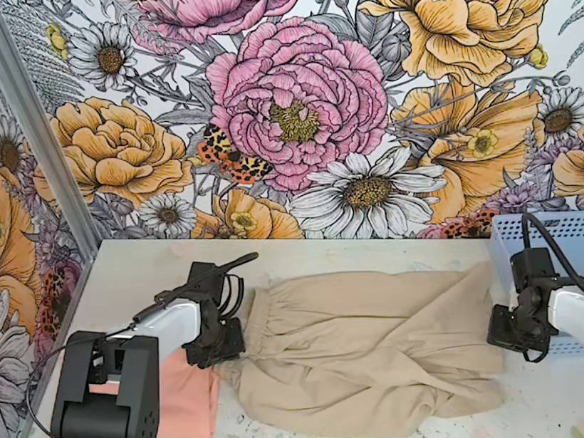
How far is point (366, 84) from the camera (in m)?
0.988
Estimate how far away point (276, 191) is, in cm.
117.5
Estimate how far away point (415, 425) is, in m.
0.944
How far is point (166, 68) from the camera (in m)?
0.960
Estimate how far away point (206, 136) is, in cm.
106.6
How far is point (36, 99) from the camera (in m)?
0.992
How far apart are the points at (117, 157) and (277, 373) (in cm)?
55.5
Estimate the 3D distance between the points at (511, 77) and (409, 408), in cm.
62.4
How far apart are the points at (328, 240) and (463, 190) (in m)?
0.323
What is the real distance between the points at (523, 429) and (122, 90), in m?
0.946
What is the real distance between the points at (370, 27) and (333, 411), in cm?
65.7
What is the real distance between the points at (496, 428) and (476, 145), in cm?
55.0
